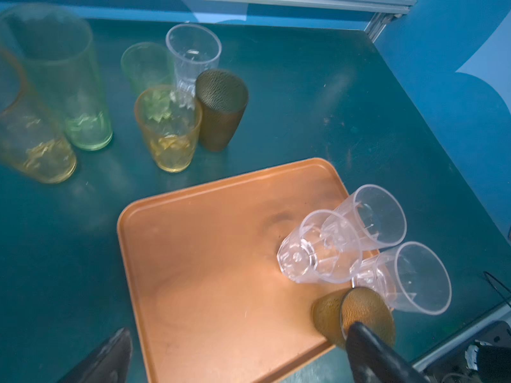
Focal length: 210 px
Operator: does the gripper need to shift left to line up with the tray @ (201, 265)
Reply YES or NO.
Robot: YES
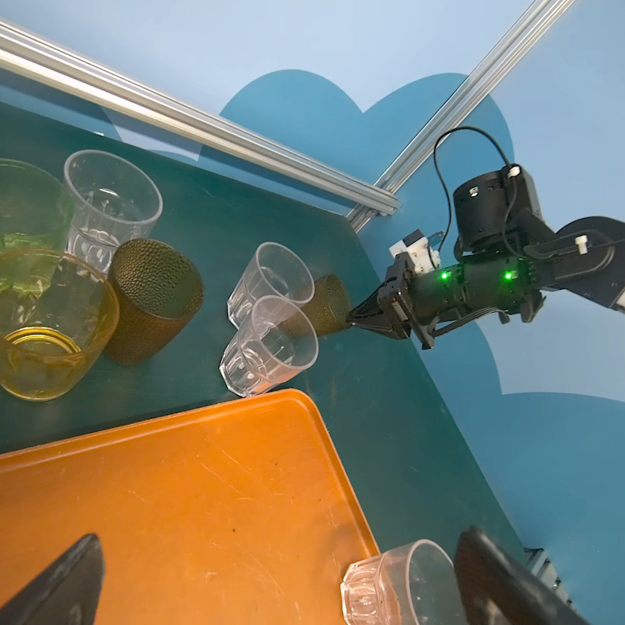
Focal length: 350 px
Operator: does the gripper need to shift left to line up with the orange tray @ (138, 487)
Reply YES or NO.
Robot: YES
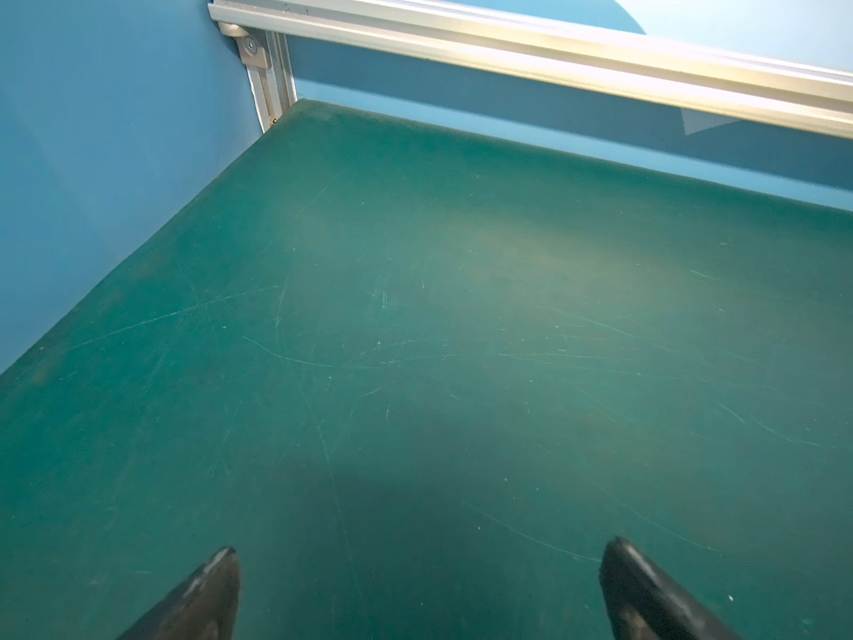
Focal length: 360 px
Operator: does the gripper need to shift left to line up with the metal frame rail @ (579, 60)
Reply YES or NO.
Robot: NO
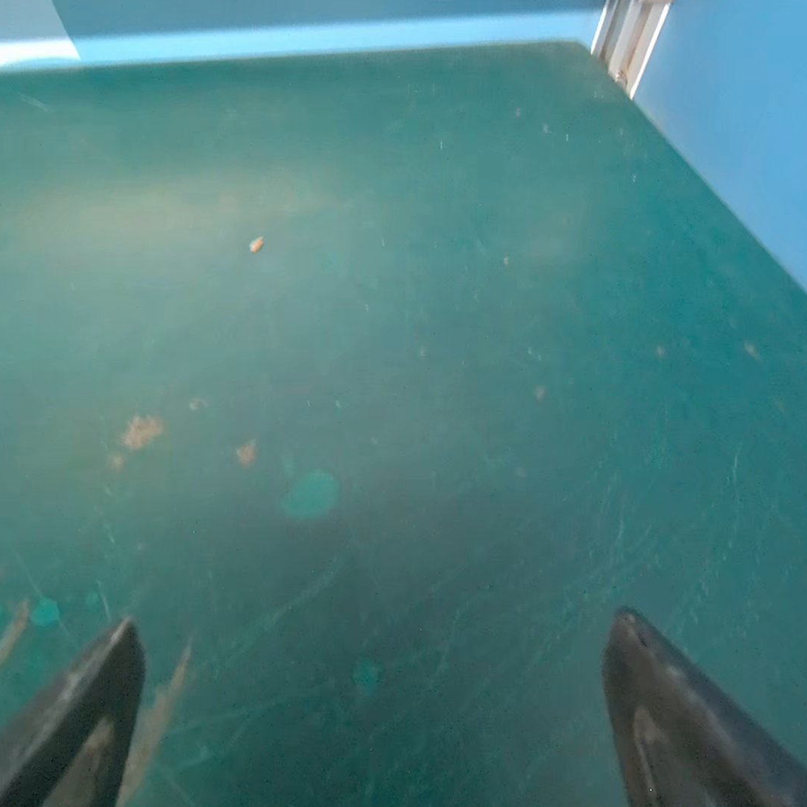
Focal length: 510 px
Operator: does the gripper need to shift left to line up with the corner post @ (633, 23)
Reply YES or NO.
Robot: NO
